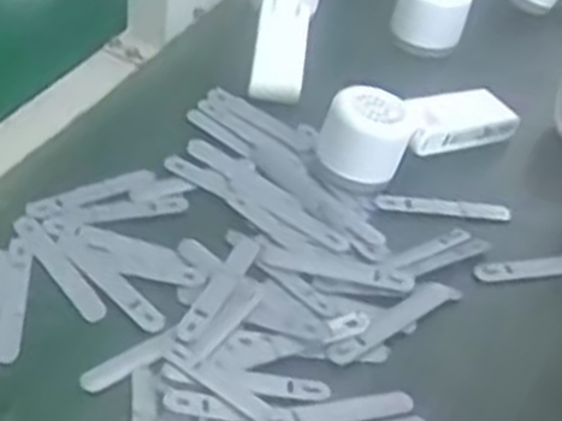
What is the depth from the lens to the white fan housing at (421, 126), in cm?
68.4
